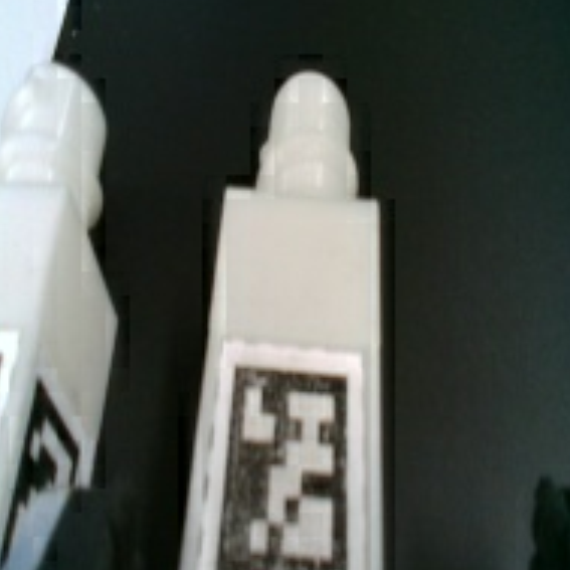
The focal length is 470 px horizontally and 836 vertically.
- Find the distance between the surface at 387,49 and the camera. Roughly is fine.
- 15 centimetres
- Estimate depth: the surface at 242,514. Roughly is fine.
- 7 centimetres
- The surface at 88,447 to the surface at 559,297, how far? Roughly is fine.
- 11 centimetres
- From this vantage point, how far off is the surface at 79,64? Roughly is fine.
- 15 centimetres
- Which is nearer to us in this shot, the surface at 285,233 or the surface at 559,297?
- the surface at 285,233
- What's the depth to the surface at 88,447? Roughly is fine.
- 10 centimetres
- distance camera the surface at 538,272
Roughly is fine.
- 12 centimetres
